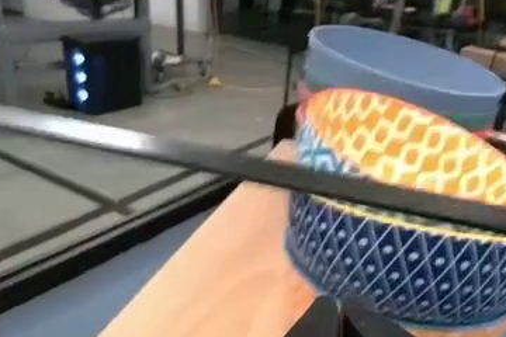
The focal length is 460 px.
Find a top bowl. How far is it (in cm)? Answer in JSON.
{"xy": [447, 77], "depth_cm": 36.6}
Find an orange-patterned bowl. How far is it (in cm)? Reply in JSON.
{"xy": [440, 274], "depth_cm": 16.6}
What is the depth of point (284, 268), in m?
0.303
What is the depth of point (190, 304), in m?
0.261
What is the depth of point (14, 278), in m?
0.309
